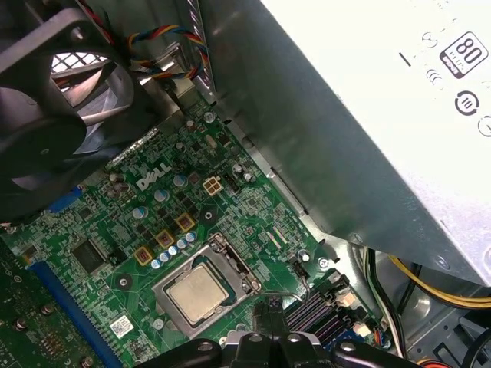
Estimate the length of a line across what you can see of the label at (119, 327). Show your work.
True span ~ 1.3 cm
Opposite edges: (114, 332), (129, 321)
Span in the image = sqrt((129 - 114)**2 + (332 - 321)**2) = 19 px
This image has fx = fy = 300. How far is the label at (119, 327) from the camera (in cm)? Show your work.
Distance = focal length * true span / span in the image = 300 * 1.3 / 19 = 20.5 cm
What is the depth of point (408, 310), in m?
0.23
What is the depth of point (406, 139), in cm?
7.9
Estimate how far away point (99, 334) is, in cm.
20.8
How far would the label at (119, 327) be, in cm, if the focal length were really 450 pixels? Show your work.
Distance = focal length * true span / span in the image = 450 * 1.3 / 19 = 30.8 cm
